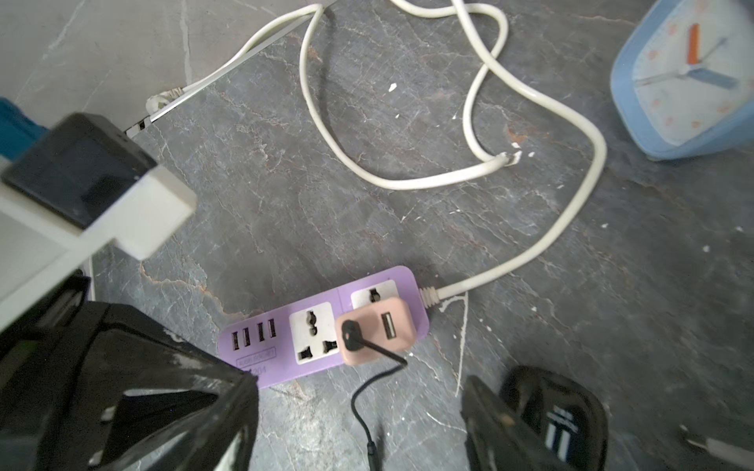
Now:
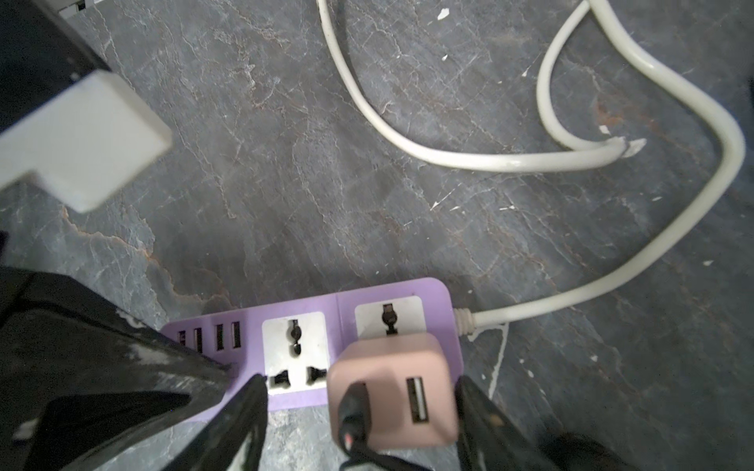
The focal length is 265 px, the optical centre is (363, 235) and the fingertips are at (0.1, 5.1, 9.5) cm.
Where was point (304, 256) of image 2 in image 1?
[314, 270]
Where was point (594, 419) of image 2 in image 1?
[540, 354]
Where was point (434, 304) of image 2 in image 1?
[403, 282]
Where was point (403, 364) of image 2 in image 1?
[378, 307]
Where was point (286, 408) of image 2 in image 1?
[312, 372]
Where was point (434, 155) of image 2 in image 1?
[396, 183]
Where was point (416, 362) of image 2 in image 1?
[386, 304]
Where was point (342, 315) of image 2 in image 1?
[342, 301]
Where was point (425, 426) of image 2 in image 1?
[395, 339]
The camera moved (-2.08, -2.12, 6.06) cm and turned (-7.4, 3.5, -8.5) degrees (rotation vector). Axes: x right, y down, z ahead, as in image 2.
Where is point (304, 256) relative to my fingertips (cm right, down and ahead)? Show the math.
In image 1: (314, 270)
Lens distortion: small
With the camera's turn undone = (314, 270) rotated by (7.4, -3.5, 8.5) degrees = (295, 227)
Disparity in y = 227 - 256 = -29 px
Pixels from centre = 227 - 235 = -8 px
Depth = (focal length * move down - pixels from centre * move ahead) / disparity = (265 * (-2.12) - (-8) * 6.06) / (-29) = (-561.8 - (-48.48)) / (-29) = -513.32 / (-29) = 17.7 cm
Right of the camera = (x - centre x) * depth / focal length = (304 - 363) * 17.7 / 265 = -3.9 cm
Down from the camera = (y - centre y) * depth / focal length = (256 - 235) * 17.7 / 265 = 1.4 cm
Offset = (right, down, depth) - fingertips = (-3.9, 1.4, 17.7) - (0.1, 5.1, 9.5) = (-4.0, -3.7, 8.2) cm
Would the fingertips close on that exact spot? no
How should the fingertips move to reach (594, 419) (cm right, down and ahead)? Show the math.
In image 1: (540, 354)
Lens distortion: small
With the camera's turn undone = (540, 354) rotated by (7.4, -3.5, 8.5) degrees = (494, 333)
Disparity in x = 494 - 594 = -100 px
Pixels from centre = 494 - 363 = 131 px
Depth = (focal length * move right - pixels from centre * move ahead) / disparity = (265 * (-2.08) - 131 * 6.06) / (-100) = (-551.2 - 793.86) / (-100) = -1345.06 / (-100) = 13.5 cm
Right of the camera ~ 11.9 cm
Down from the camera ~ 8.8 cm
Offset = (right, down, depth) - fingertips = (11.9, 8.8, 13.5) - (0.1, 5.1, 9.5) = (11.8, 3.7, 4.0) cm
Would the fingertips close on that exact spot? no
